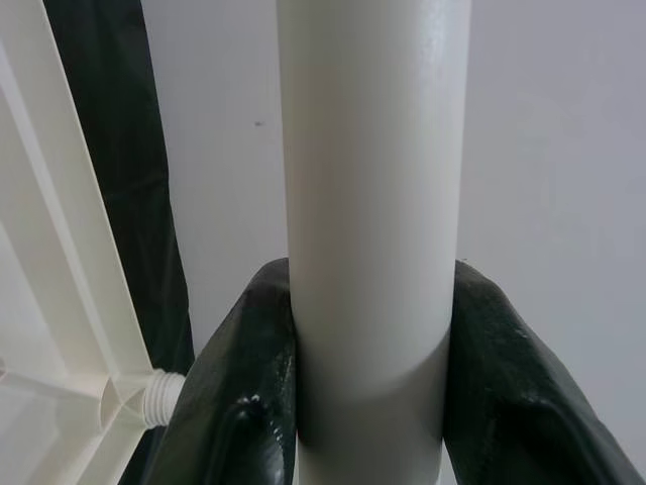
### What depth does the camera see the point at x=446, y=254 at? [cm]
About 6.6 centimeters

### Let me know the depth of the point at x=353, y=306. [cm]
About 6.4 centimeters

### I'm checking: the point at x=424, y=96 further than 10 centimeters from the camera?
Nope

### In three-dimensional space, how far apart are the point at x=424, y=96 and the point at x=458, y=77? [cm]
About 0.8 centimeters

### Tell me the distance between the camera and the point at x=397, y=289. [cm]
About 6.3 centimeters

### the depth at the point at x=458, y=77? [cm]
About 6.3 centimeters

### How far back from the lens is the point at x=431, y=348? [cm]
About 6.7 centimeters

